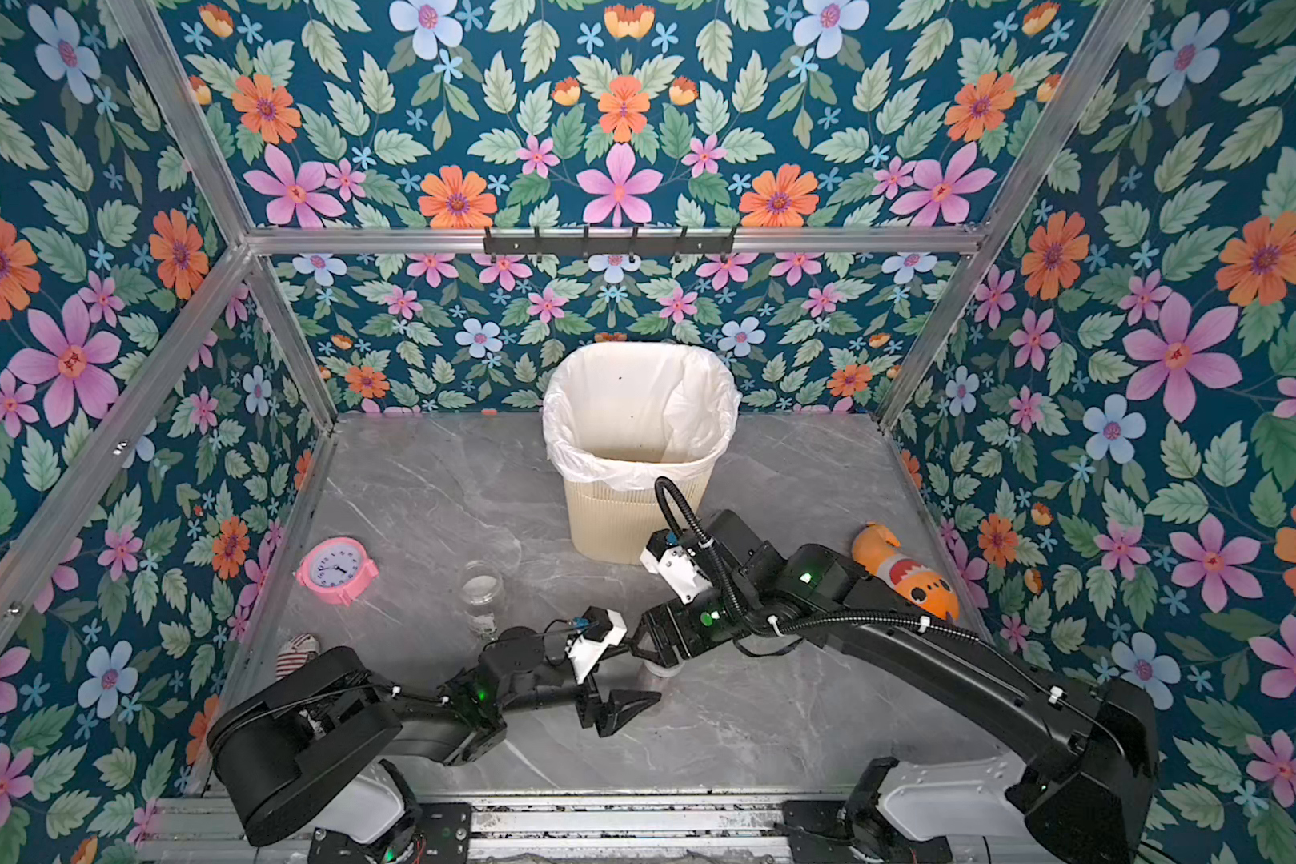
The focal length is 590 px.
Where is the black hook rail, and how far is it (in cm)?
(535, 243), 93.4 cm
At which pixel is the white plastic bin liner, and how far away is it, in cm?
(635, 415), 98.4 cm
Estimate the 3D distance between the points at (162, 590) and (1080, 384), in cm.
128.5
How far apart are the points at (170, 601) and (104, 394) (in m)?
0.296
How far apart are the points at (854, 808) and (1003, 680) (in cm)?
31.7
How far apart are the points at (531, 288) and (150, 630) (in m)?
0.771
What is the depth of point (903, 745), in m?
0.822
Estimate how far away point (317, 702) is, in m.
0.496
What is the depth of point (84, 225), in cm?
67.3
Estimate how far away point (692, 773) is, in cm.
80.5
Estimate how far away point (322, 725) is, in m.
0.502
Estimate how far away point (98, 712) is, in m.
0.694
